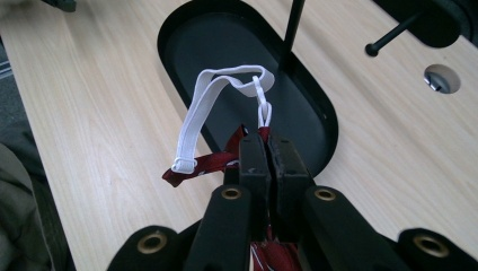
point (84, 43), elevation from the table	0.000 m
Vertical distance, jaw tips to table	0.183 m
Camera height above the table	0.292 m
